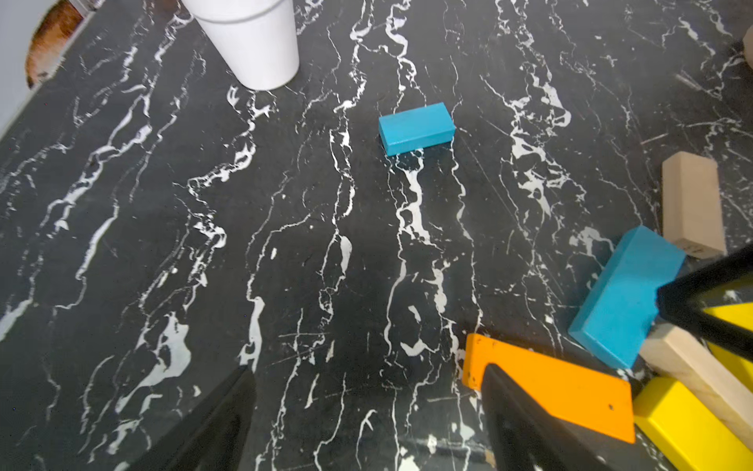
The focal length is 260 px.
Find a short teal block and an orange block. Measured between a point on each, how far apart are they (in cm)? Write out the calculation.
Short teal block: pixel (610, 327), depth ≈ 15.2 cm
Orange block: pixel (584, 396), depth ≈ 14.2 cm
Offset across the image ≈ 3.9 cm
Depth offset = 15.2 - 14.2 = 1.0 cm
Distance = sqrt(offset across the image^2 + depth offset^2) = sqrt(3.9^2 + 1.0^2) = 4.0 cm
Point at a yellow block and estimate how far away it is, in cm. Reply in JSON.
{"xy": [673, 432], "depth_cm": 13.4}
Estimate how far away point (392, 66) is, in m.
0.272
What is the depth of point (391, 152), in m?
0.224
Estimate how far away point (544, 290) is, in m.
0.181
